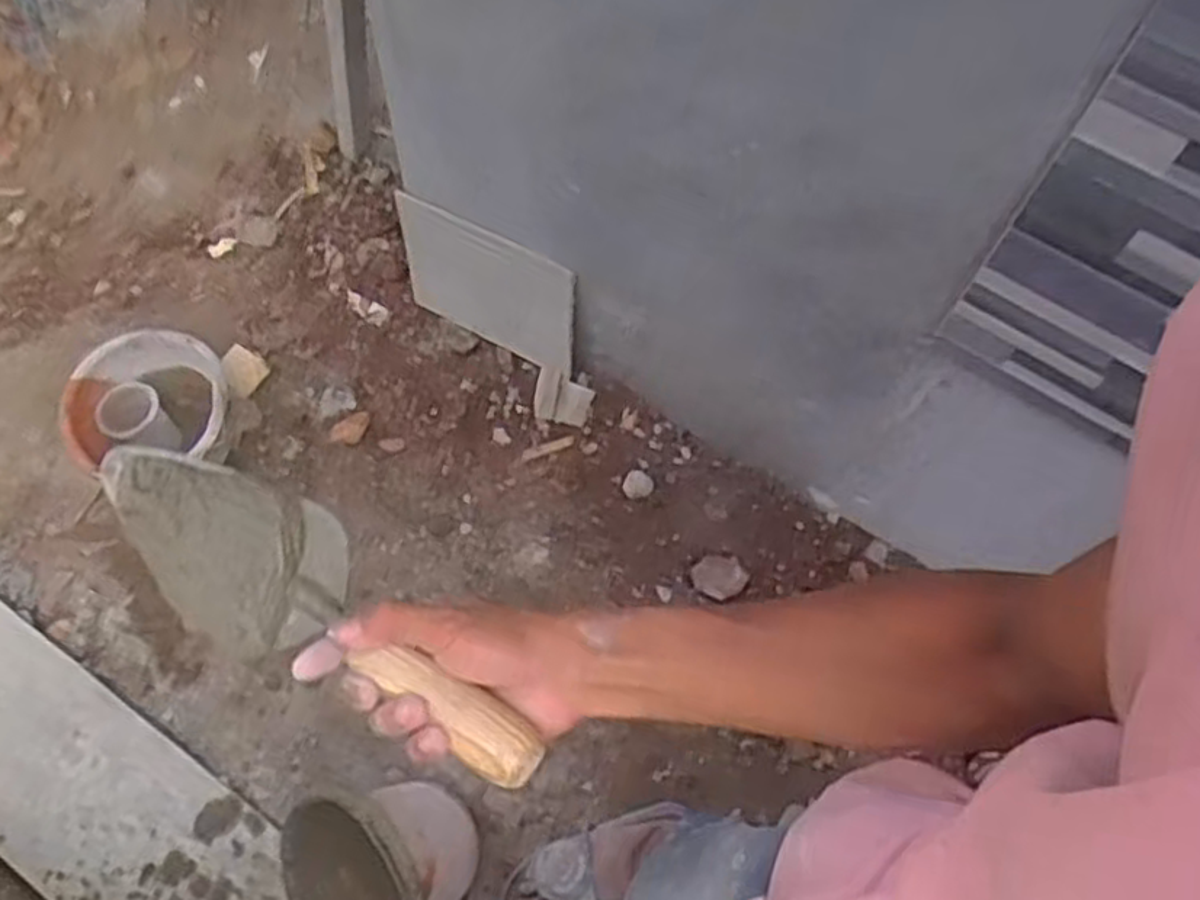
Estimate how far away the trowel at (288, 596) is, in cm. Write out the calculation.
Endpoints: (120, 528), (539, 735)
True size ~ 26.7 cm
Size in the image = sqrt((539 - 120)**2 + (735 - 528)**2) = 467 px
Focal length ~ 960 px
Distance from the camera = focal length * true size / size in the image = 960 * 26.7 / 467 = 54.9 cm
